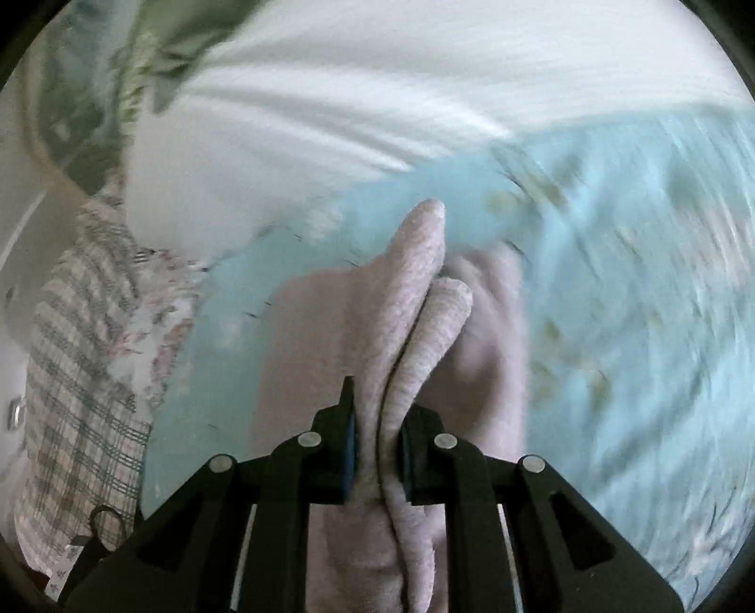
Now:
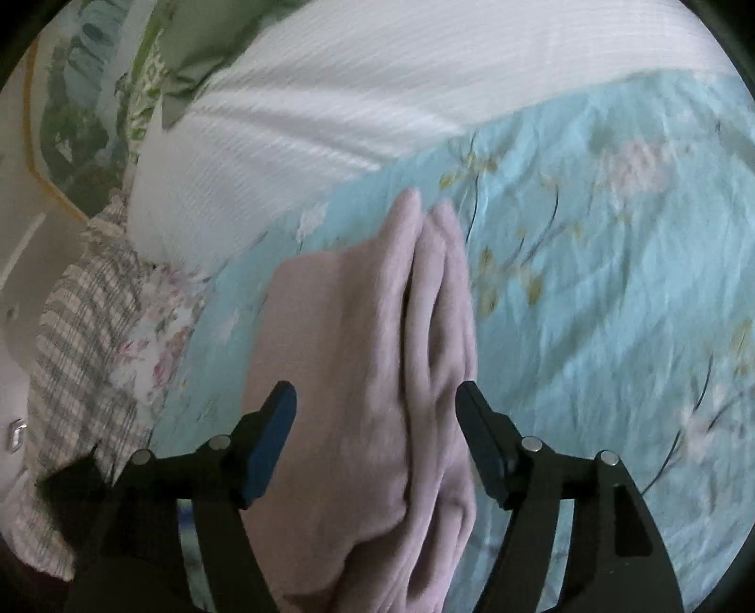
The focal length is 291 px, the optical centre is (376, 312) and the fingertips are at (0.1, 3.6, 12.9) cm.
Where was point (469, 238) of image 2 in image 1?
[527, 299]
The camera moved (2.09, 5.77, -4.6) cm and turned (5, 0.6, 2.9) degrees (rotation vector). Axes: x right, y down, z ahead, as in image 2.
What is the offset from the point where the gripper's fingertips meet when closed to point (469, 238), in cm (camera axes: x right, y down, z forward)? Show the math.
Same point in image 1: (527, 299)
Lens distortion: noticeable, but triangulation still works here
With the camera's turn undone = (527, 299) rotated by (-5, -0.6, -2.9) degrees = (523, 317)
Disparity in y = 317 - 238 = 79 px
Pixels from centre = 317 - 312 = 5 px
Depth = (focal length * move down - pixels from centre * move ahead) / disparity = (291 * 5.77 - 5 * (-4.6)) / 79 = (1679.07 - (-23)) / 79 = 1702.07 / 79 = 21.5 cm
Right of the camera ≈ 7.3 cm
Down from the camera ≈ -5.8 cm
From the fingertips = (right, down, depth) - fingertips = (7.3, -5.8, 21.5) - (0.1, 3.6, 12.9) = (7.2, -9.4, 8.6) cm
Would the fingertips close on that exact spot? no
